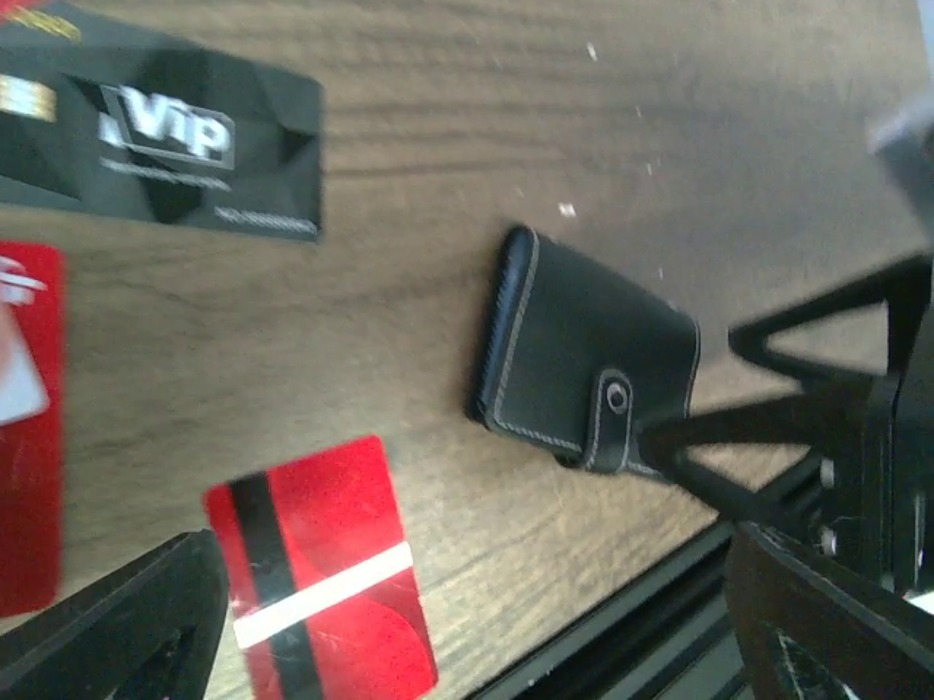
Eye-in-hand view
If I crop the image to keep only what lies left of the gripper, will the dark card near (132, 123) still be in the crop?
yes
Seen through the front of a slide of this image, which side holds the dark card near (132, 123), left or right?
left
From the wrist camera's view, if the gripper slides left, is it moving away from or toward the red credit card near (329, 626)?
toward
